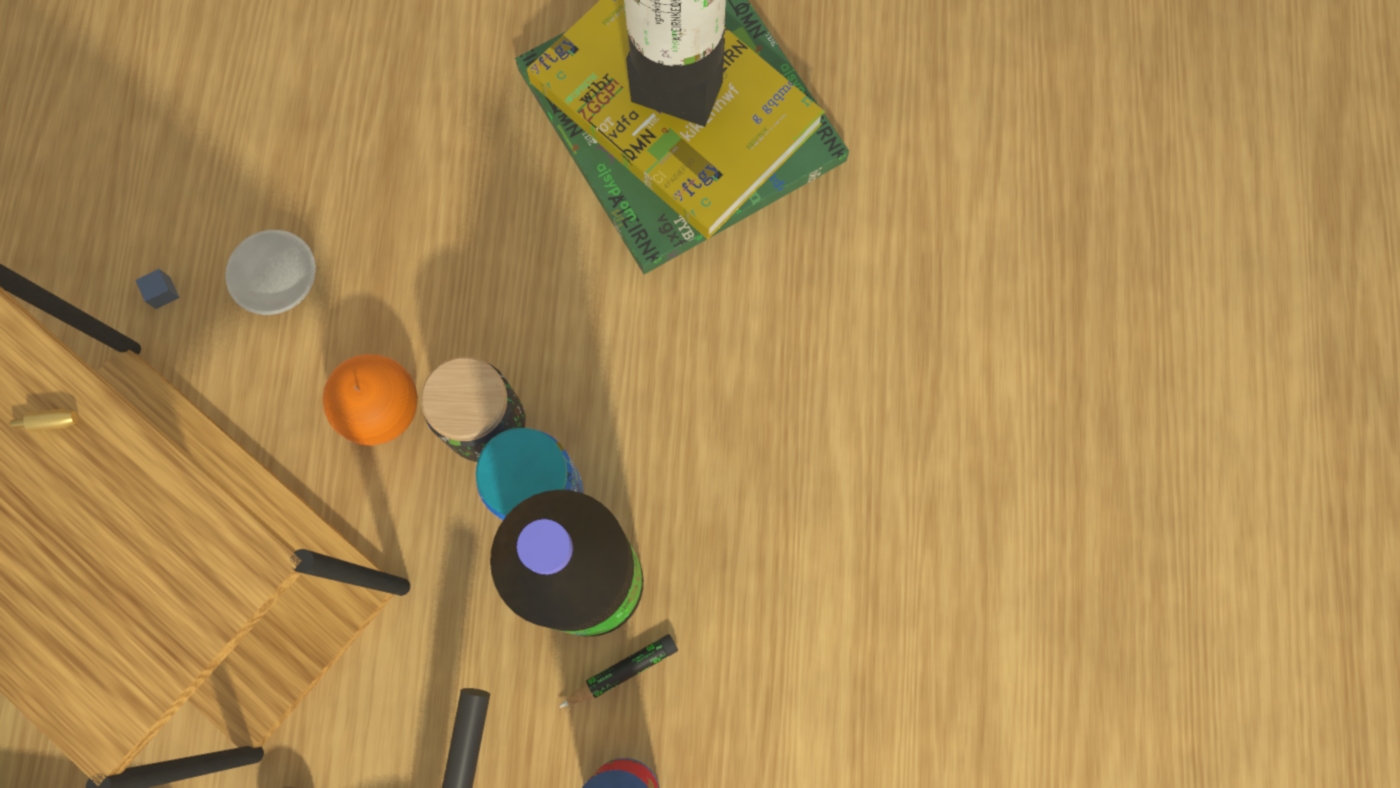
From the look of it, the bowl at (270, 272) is 102cm from the camera.
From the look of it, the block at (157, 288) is 100cm from the camera.
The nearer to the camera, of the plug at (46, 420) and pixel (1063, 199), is the plug at (46, 420).
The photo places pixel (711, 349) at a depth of 101cm.
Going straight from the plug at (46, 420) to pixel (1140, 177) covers 90cm.
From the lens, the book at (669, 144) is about 100cm away.
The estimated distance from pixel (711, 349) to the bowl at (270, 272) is 39cm.
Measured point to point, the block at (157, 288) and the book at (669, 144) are 46cm apart.
